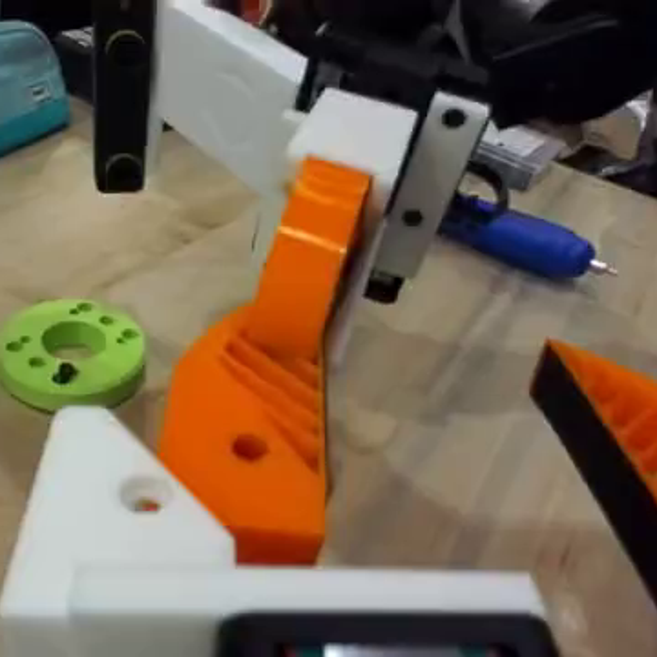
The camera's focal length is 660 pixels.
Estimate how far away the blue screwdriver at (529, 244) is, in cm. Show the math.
Real size ≈ 4.5 cm
Edges: (522, 267), (539, 219)
Size in the image = √((539 - 522)² + (267 - 219)²) = 51 px
Distance from the camera = focal length · real size / size in the image = 660 · 4.5 / 51 = 58.2 cm
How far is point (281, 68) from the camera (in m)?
0.257
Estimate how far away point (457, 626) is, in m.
0.080
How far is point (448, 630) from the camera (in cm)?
7.9
